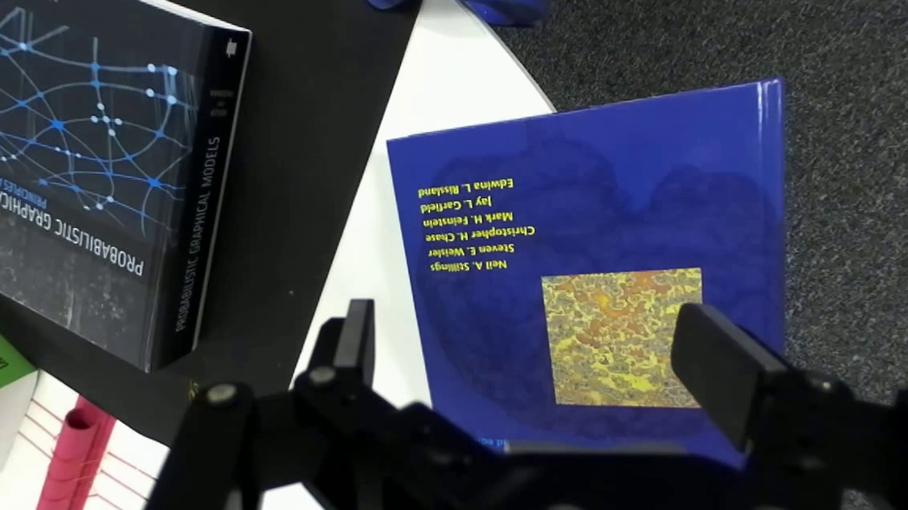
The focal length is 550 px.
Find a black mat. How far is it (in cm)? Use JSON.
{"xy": [304, 205], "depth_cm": 36.3}
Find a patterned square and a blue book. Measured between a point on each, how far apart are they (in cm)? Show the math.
Patterned square: at (623, 340), depth ~ 27.9 cm
Blue book: at (593, 228), depth ~ 27.0 cm
Offset across the image ~ 6.0 cm
Depth offset = 27.9 - 27.0 = 0.9 cm
Total distance = sqrt(offset across the image**2 + depth offset**2) = sqrt(6.0**2 + 0.9**2) = 6.1 cm
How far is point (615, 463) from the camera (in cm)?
8.8
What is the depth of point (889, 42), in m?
0.837
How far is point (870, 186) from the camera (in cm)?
90.0
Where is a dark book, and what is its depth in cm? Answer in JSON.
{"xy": [71, 148], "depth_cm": 35.1}
